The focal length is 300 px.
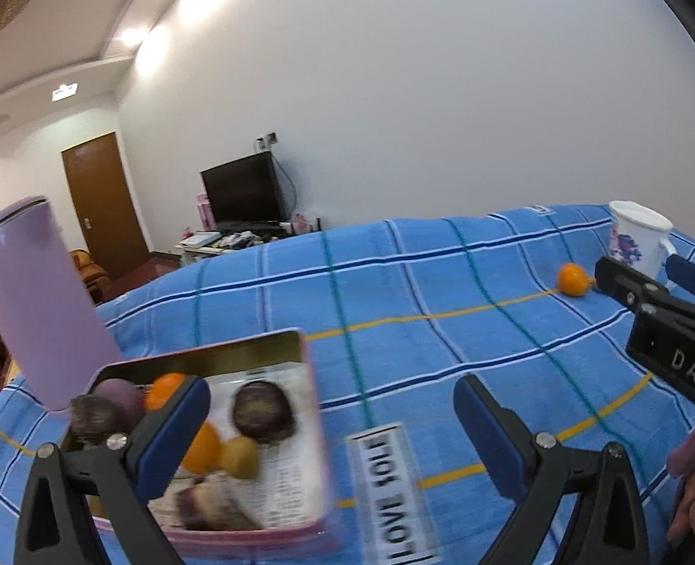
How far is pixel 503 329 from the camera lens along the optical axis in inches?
9.50

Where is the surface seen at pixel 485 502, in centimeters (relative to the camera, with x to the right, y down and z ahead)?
(7.6, 11.5, 11.1)

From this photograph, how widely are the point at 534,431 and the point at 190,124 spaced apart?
2712 millimetres

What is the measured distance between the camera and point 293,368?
9.08 inches

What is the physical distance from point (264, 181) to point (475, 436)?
1.765m

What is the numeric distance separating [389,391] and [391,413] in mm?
22

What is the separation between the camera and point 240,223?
1926mm

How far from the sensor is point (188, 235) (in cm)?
218.0

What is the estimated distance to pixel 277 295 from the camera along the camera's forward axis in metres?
0.309

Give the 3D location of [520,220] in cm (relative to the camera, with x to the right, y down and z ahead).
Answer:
(22.7, -8.3, 33.4)

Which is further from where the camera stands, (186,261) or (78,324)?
(186,261)

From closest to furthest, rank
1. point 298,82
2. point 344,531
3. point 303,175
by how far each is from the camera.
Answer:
point 344,531 < point 298,82 < point 303,175

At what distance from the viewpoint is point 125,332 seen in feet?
1.007

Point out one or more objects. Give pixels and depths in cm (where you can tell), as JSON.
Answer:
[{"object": "cloth", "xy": [436, 350], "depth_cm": 23.2}, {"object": "lilac tumbler", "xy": [35, 302]}, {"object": "label reading LOVE SOLE", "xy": [390, 495], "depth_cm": 13.1}, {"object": "mug", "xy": [638, 237]}, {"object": "pink tin box", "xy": [313, 427]}]

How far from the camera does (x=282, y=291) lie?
31.1 cm

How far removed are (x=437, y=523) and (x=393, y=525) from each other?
0.023 m

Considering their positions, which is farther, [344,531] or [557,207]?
[557,207]

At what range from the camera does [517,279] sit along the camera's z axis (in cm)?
30.3
